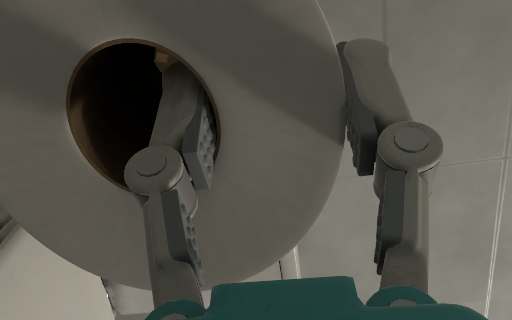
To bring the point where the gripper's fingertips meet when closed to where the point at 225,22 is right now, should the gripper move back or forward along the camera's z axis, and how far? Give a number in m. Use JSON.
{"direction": "back", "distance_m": 0.019}

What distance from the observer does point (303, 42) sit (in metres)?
0.10

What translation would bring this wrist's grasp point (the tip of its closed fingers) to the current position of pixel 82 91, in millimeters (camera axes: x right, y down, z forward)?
(-50, -1, -1)

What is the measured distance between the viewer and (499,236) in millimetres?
1038

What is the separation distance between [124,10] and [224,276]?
7.8 cm

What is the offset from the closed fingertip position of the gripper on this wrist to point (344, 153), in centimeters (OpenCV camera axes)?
(17.8, 0.3, 82.3)

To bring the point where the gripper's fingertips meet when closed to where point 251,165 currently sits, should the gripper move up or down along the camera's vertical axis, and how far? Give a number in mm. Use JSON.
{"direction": "down", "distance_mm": 18}

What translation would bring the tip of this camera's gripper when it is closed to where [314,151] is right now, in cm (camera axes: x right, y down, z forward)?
(0.9, 1.5, -0.6)

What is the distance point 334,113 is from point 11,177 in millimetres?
86

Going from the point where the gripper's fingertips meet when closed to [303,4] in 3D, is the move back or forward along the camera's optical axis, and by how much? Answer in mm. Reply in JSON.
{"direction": "back", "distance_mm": 22}

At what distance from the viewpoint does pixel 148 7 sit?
9.9 centimetres

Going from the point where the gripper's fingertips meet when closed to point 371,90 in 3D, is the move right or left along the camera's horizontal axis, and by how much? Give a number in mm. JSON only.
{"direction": "right", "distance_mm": 21}

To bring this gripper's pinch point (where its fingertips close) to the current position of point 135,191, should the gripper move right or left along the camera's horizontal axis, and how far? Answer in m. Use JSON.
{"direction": "left", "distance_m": 0.031}

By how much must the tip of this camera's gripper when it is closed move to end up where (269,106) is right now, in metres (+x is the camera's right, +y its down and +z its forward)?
(-0.002, 0.004, -0.011)

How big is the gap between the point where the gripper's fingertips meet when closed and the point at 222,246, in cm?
4.5

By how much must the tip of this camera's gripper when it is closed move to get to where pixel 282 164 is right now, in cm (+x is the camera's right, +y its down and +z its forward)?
(0.1, 1.8, -0.4)

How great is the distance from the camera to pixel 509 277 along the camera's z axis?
109.4 centimetres

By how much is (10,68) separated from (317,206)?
0.271 feet

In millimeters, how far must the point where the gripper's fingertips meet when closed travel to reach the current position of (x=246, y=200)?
29

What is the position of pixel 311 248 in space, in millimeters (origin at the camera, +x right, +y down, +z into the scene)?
(129, 206, 1056)
